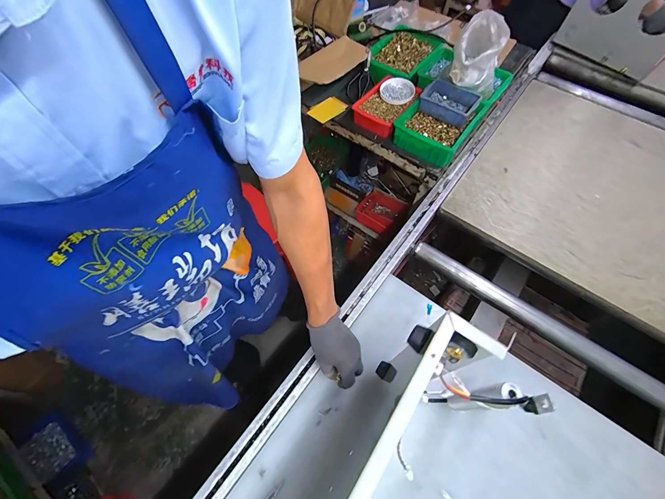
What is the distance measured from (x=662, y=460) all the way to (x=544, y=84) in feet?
3.519

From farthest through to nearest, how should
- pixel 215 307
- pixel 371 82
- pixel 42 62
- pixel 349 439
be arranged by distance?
pixel 371 82, pixel 349 439, pixel 215 307, pixel 42 62

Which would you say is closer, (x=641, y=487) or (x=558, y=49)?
(x=641, y=487)

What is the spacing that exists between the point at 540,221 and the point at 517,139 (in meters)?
0.285

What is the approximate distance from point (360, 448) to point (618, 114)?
47.97 inches

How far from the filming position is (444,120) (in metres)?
0.869

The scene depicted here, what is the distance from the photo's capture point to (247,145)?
32.4 cm

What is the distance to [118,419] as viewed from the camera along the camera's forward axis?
3.952 feet

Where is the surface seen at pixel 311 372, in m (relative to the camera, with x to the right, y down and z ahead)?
(-0.041, 0.235, 0.607)

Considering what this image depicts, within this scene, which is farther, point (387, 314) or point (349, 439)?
point (387, 314)

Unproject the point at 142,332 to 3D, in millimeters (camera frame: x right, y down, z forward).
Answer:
(-259, 113, 429)

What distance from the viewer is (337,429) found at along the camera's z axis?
0.565 m

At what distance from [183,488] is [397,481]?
3.121ft

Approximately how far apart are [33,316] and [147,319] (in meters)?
0.125

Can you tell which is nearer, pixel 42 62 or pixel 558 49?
pixel 42 62

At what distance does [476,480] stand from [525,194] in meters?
0.655

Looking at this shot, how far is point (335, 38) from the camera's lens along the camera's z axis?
101.2 centimetres

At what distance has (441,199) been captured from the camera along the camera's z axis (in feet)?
2.765

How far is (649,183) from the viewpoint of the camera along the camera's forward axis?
0.846 meters

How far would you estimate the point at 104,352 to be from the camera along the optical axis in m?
0.424

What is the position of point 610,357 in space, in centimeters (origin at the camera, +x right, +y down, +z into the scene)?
(56.1, 21.8, 64.4)

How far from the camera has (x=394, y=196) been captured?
121.6 centimetres

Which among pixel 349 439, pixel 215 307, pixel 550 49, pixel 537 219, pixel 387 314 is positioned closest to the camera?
pixel 215 307
